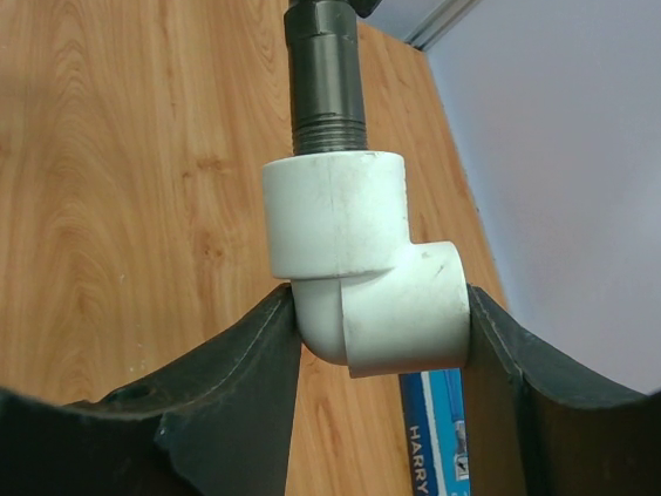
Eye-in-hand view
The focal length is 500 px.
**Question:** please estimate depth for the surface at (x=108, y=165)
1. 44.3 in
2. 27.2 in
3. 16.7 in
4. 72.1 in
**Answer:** 3. 16.7 in

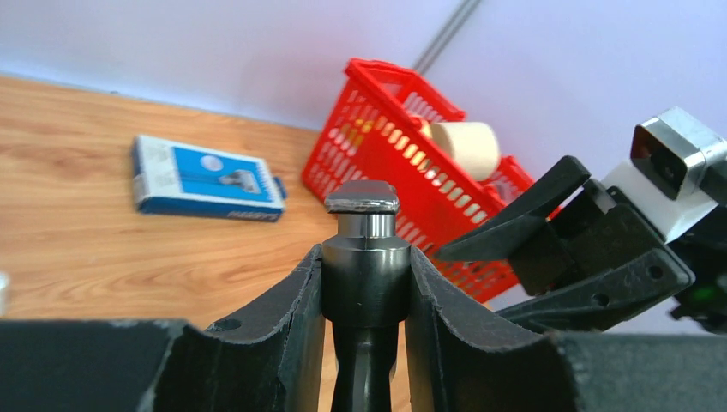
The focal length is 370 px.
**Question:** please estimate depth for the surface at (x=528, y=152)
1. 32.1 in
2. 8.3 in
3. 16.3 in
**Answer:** 1. 32.1 in

